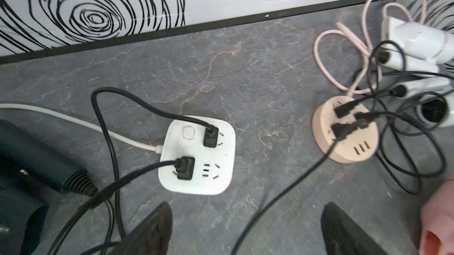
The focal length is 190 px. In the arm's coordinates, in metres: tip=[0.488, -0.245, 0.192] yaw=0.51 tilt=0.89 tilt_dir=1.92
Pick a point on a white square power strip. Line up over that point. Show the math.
White square power strip: at (209, 181)
Spot straight below the gripper: (221, 195)
Gap right in the picture ~ -0.018 m
Gap up in the picture ~ 0.017 m
Picture right, in the arm's axes = (cos(yaw), sin(yaw)) = (cos(0.51), sin(0.51)) = (0.873, 0.488)
Picture up, in the arm's axes = (-sin(yaw), cos(yaw)) = (-0.488, 0.873)
Move = gap right * picture right + gap up * picture up = -0.018 * (0.873, 0.488) + 0.017 * (-0.488, 0.873) = (-0.024, 0.006) m
Goal = tip + move = (0.488, -0.245) + (-0.024, 0.006) = (0.464, -0.239) m
Distance to move = sqrt((-0.024)**2 + 0.006**2) = 0.025 m
Lined up to begin with (within 0.02 m)? 0.025 >= 0.02, so no
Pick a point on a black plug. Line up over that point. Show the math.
Black plug: at (211, 131)
Spot straight below the gripper: (221, 195)
Gap right in the picture ~ -0.020 m
Gap up in the picture ~ 0.077 m
Picture right, in the arm's axes = (cos(yaw), sin(yaw)) = (cos(0.51), sin(0.51)) = (0.873, 0.488)
Picture up, in the arm's axes = (-sin(yaw), cos(yaw)) = (-0.488, 0.873)
Move = gap right * picture right + gap up * picture up = -0.020 * (0.873, 0.488) + 0.077 * (-0.488, 0.873) = (-0.055, 0.057) m
Goal = tip + move = (0.488, -0.245) + (-0.055, 0.057) = (0.433, -0.188) m
Distance to move = sqrt((-0.055)**2 + 0.057**2) = 0.079 m
Lined up to begin with (within 0.02 m)? 0.079 >= 0.02, so no
